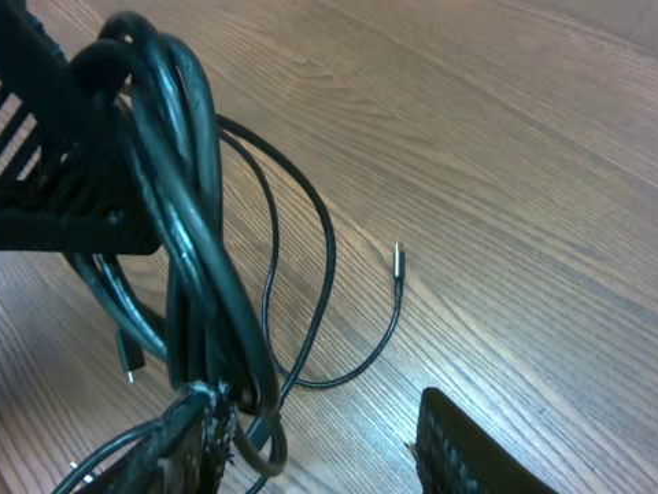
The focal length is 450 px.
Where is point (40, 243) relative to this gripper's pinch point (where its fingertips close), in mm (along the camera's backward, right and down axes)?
(-4, -65, -35)

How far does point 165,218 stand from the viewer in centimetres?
9.0

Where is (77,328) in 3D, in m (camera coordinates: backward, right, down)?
(-0.392, -0.223, 0.072)

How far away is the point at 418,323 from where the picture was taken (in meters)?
0.37

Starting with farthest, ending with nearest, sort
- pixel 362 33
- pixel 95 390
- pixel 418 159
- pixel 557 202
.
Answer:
pixel 362 33 → pixel 418 159 → pixel 557 202 → pixel 95 390

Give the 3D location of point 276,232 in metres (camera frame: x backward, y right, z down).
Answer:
(-0.416, -0.049, -0.014)

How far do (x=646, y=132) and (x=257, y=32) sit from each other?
444 millimetres

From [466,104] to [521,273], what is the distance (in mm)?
194

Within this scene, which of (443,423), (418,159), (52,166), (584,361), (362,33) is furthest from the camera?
(362,33)

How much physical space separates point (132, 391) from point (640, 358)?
0.40m

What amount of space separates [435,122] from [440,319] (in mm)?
210

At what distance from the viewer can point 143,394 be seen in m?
0.36

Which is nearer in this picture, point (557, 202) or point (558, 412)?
point (558, 412)

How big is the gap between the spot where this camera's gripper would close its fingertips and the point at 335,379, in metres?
0.27

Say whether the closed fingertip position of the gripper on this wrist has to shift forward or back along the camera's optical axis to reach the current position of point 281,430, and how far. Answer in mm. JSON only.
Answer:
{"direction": "forward", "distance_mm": 229}

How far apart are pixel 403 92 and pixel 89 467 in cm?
44.8

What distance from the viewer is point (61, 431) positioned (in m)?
0.35

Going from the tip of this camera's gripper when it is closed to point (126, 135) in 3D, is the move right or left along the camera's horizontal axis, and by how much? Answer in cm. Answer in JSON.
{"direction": "left", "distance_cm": 4.4}

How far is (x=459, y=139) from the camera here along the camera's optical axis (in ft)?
1.47

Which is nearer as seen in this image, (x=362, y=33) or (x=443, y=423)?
(x=443, y=423)

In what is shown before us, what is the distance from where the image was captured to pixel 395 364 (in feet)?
1.16

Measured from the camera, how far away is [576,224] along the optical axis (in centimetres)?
39.2

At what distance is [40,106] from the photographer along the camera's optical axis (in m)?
0.09

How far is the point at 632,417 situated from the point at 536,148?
0.812 ft

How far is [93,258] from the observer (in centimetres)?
11.4

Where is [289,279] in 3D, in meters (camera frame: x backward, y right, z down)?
(-0.394, -0.035, 0.028)

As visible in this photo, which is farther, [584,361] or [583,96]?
[583,96]
